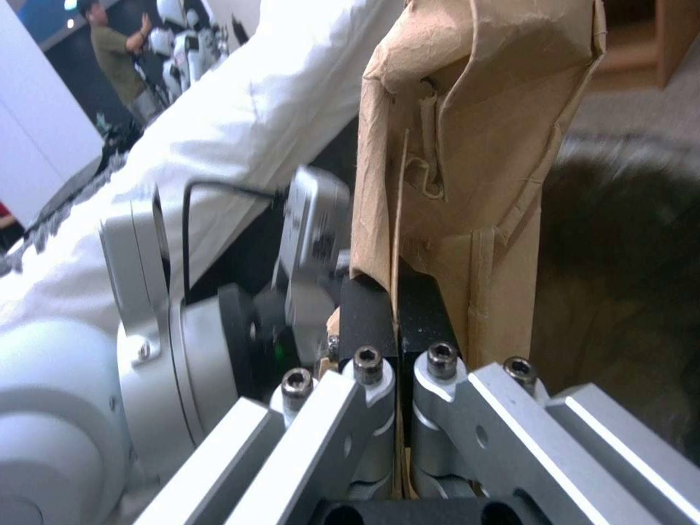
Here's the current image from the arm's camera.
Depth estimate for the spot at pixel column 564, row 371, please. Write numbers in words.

Sixty-seven centimetres.

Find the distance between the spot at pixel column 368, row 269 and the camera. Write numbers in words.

Thirteen centimetres.

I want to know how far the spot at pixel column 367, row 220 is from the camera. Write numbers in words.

Thirteen centimetres.

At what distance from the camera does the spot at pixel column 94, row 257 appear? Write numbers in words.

Sixty-two centimetres.

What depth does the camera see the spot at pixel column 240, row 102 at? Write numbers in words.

Sixty-nine centimetres.

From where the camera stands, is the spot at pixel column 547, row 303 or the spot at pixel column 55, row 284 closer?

The spot at pixel column 55, row 284.

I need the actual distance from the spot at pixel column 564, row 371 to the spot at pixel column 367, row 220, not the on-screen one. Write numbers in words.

Sixty-nine centimetres.

